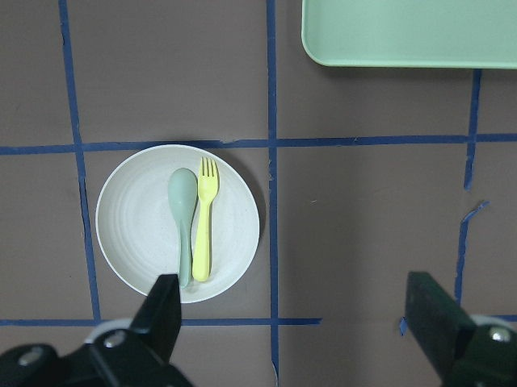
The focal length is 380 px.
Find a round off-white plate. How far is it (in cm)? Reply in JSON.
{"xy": [137, 234], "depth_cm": 48.3}
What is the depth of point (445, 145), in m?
0.46
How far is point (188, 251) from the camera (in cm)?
48.0
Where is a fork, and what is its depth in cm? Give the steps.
Location: (208, 175)
Edge pixels: (201, 280), (209, 159)
Size in the image = sqrt((209 - 201)**2 + (280 - 159)**2) = 121 px
Real size ~ 15.4 cm
Distance from the camera = focal length * real size / size in the image = 380 * 15.4 / 121 = 48.4 cm
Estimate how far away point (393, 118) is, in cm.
45.0
